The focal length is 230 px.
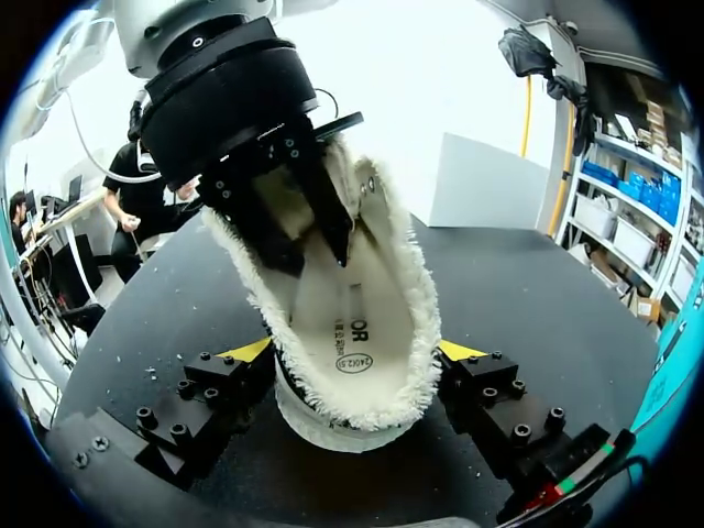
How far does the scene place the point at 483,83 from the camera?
1.028 metres

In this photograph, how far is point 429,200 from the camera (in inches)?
12.53

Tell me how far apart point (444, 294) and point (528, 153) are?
4.916 ft

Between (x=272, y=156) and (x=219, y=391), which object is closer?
(x=219, y=391)

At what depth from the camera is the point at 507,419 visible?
0.043 m

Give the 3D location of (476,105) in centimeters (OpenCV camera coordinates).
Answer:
(84.4, -104.6, 113.8)

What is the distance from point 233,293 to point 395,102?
1.562 m

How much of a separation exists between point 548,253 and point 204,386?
45.3 centimetres

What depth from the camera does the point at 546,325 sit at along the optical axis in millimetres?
150

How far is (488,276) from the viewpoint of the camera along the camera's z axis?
0.716ft

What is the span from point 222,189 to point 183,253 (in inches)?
6.51

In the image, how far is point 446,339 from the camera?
0.145 metres

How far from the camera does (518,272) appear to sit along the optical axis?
9.07 inches

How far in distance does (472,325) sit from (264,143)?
184mm

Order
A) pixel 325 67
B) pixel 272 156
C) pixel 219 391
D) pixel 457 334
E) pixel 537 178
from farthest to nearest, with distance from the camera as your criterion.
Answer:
pixel 325 67, pixel 537 178, pixel 457 334, pixel 272 156, pixel 219 391

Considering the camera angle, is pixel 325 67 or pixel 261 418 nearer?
pixel 261 418

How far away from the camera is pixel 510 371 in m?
0.062

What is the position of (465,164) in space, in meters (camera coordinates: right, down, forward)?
(0.165, -0.139, 0.287)

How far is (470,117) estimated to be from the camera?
120.5cm

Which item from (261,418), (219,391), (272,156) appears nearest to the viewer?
(219,391)

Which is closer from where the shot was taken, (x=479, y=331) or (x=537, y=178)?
(x=479, y=331)

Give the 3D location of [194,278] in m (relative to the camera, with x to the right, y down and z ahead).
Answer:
(-0.148, 0.017, 0.183)

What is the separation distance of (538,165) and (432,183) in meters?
0.248
